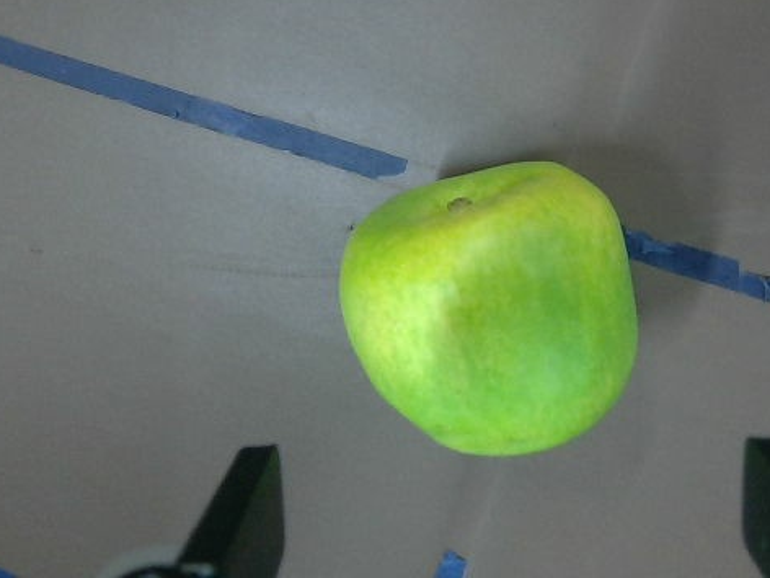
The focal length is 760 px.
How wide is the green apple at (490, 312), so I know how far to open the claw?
75 mm.
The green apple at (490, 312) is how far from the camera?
182 mm.
